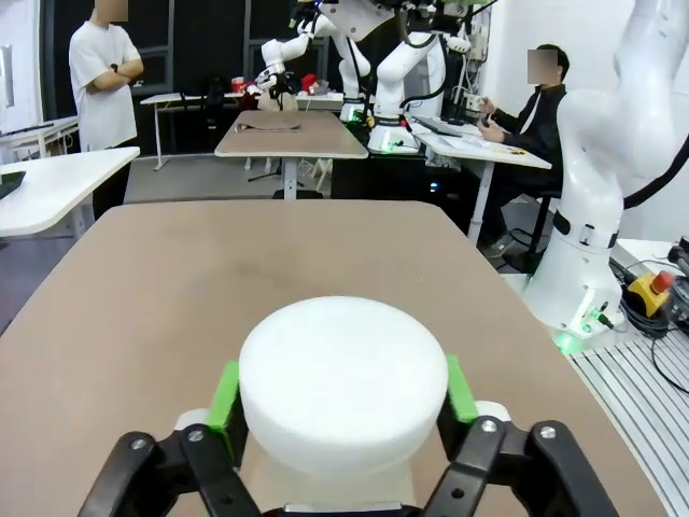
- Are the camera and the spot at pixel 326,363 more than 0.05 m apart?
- yes
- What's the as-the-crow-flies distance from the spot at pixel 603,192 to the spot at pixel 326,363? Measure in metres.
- 0.58 m
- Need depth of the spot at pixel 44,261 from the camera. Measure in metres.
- 2.03 m
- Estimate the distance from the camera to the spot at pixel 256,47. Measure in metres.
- 3.73 m
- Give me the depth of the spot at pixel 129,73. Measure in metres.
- 1.84 m
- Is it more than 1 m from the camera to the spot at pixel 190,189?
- yes
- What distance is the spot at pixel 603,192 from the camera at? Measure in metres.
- 0.50 m
